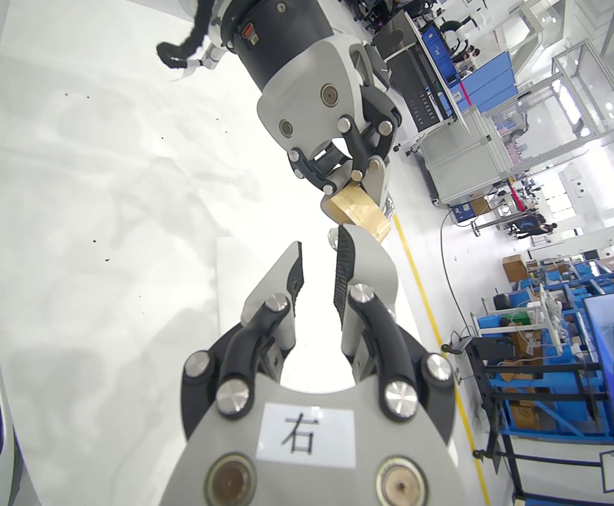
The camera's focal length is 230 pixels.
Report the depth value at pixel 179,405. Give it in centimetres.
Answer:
21.2 cm
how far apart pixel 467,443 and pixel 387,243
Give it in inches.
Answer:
72.0 in
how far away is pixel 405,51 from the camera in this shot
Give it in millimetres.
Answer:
2614 mm
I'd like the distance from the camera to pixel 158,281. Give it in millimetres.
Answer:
235 mm
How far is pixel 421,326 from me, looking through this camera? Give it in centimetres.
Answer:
184.7 cm
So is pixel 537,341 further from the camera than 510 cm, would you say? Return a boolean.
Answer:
false
